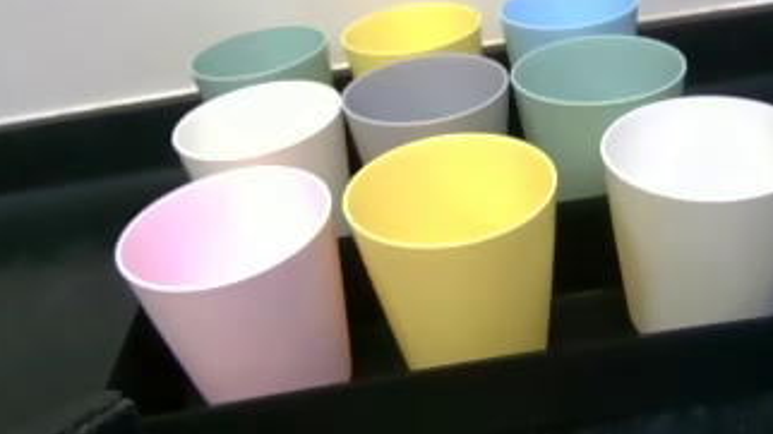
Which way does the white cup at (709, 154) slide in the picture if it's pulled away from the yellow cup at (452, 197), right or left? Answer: right
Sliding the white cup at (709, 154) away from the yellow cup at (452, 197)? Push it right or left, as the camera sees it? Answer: right
